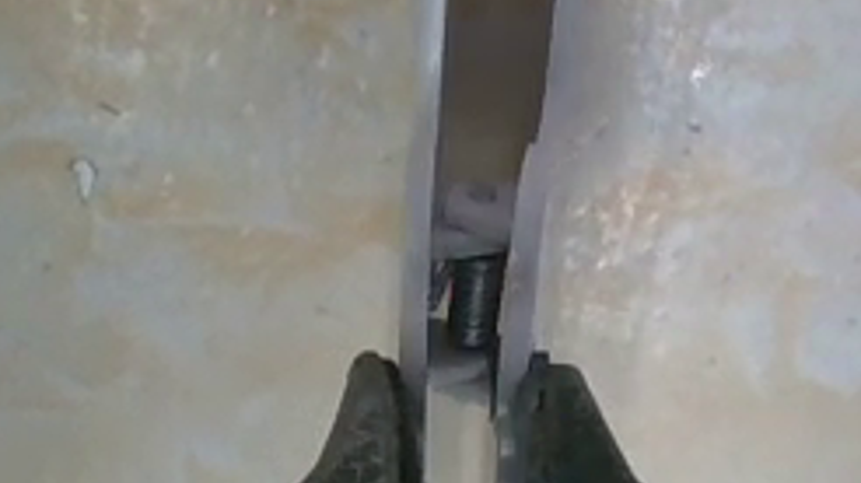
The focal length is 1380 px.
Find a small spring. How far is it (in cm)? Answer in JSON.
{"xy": [474, 302], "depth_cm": 17.4}
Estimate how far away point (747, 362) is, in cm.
19.3
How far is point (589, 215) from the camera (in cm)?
18.3
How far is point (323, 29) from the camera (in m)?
0.17
